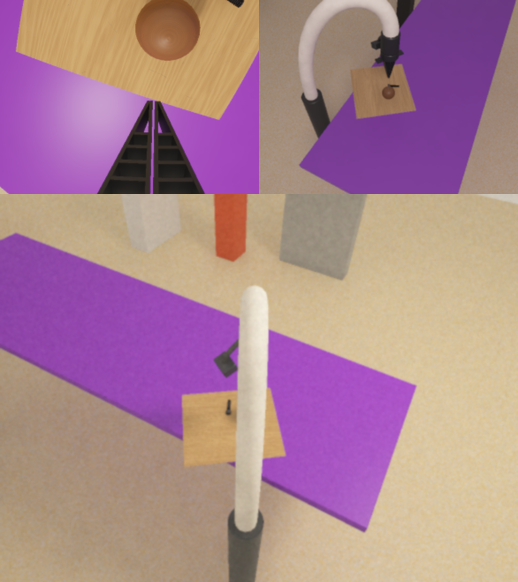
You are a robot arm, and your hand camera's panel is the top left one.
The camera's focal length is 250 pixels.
Prompt: Please tell me whether the ball near (167, 28) or the spot at (10, 137) is farther from the camera. Use a full sentence.
Response: When the ball near (167, 28) and the spot at (10, 137) are compared by camera distance, the farther is the spot at (10, 137).

Prompt: Please tell me the depth of the spot at (161, 27) as seen from the camera. [cm] Use a full sentence.
Response: The camera is separated from the spot at (161, 27) by 19.1 centimeters.

Prompt: I want to know how far the spot at (180, 91) is from the spot at (19, 111). [cm] Use a full sentence.
Response: The spot at (180, 91) and the spot at (19, 111) are 21.8 centimeters apart.

